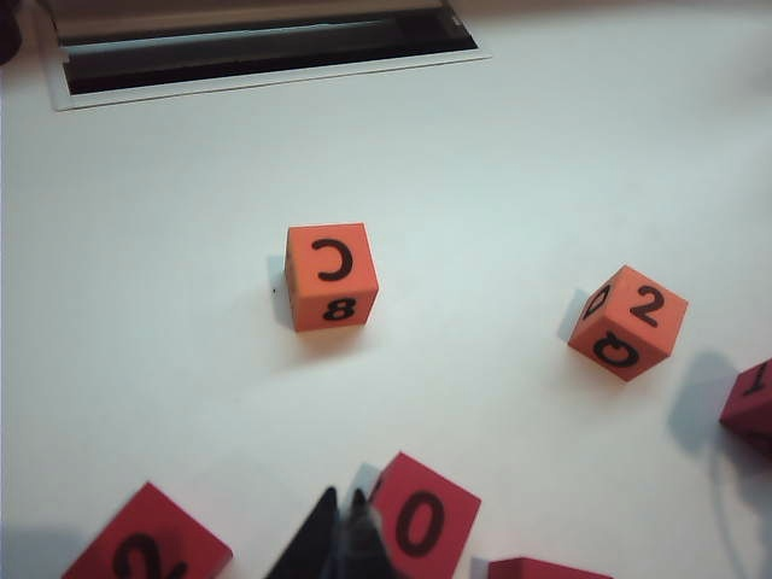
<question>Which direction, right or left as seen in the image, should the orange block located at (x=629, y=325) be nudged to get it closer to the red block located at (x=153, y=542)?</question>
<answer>left</answer>
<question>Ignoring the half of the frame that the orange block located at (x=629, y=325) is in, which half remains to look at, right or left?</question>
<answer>left</answer>
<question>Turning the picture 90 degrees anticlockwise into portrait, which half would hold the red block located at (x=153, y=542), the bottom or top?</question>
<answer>bottom</answer>
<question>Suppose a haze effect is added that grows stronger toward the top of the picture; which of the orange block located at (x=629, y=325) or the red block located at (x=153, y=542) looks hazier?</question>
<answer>the orange block</answer>
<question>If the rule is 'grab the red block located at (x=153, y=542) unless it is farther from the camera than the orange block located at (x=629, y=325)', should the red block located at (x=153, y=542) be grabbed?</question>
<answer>yes</answer>
